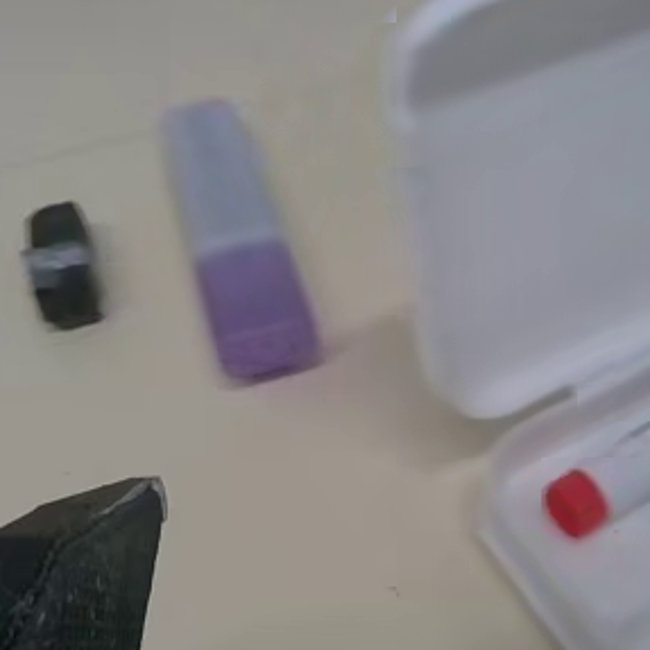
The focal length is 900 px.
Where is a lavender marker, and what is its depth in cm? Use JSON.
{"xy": [257, 309], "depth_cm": 22.6}
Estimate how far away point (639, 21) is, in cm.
16.3
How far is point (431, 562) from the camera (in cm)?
19.7
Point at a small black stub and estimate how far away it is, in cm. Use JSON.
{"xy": [62, 250], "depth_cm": 24.0}
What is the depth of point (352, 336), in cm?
23.9
